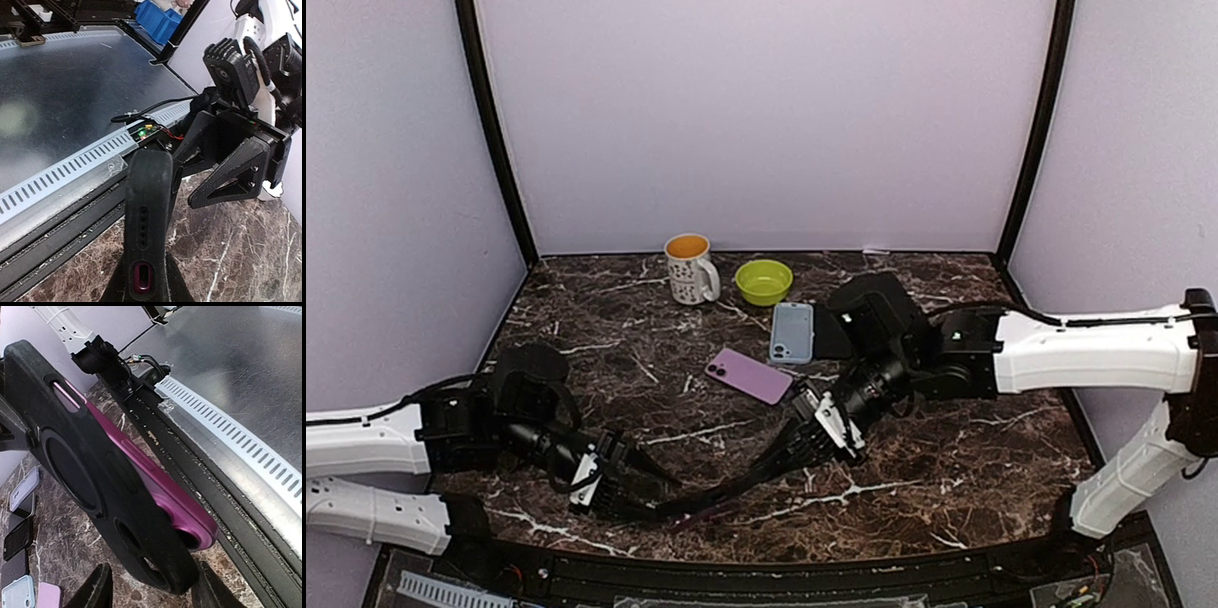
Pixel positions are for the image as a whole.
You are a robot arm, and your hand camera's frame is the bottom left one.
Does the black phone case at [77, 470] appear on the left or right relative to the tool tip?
The answer is left.
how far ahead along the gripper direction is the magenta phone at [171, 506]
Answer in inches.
Approximately 0.4 in.
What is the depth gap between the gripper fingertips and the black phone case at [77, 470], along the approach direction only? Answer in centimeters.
2.7 cm more.
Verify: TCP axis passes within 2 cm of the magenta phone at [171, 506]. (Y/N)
N.
